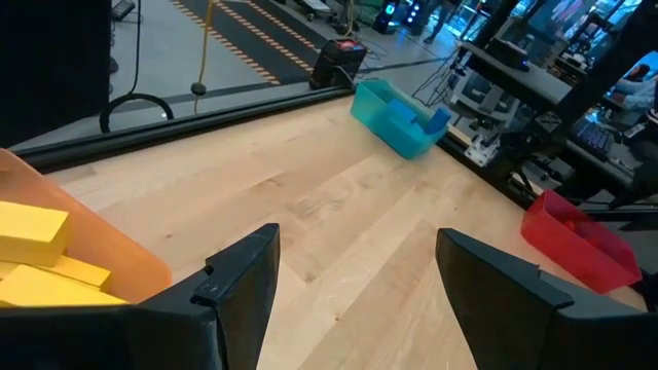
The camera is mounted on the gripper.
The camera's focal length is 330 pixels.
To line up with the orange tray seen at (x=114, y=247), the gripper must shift left.
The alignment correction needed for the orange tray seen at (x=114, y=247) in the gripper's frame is 182 mm left and 78 mm down.
